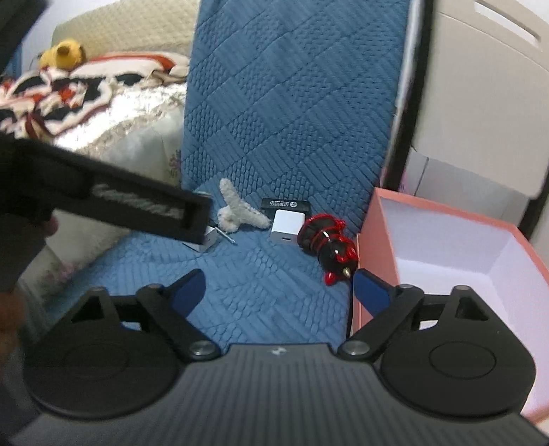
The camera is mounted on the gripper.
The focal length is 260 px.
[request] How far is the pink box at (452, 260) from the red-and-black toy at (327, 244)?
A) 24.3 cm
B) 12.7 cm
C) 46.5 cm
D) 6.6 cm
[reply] A
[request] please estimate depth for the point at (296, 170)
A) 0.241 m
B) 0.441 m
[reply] B
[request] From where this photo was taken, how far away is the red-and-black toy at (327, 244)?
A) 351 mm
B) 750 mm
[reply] A
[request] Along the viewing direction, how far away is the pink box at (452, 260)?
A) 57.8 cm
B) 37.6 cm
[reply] B
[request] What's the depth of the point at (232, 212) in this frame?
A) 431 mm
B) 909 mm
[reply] A
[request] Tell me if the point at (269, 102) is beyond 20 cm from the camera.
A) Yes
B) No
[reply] A
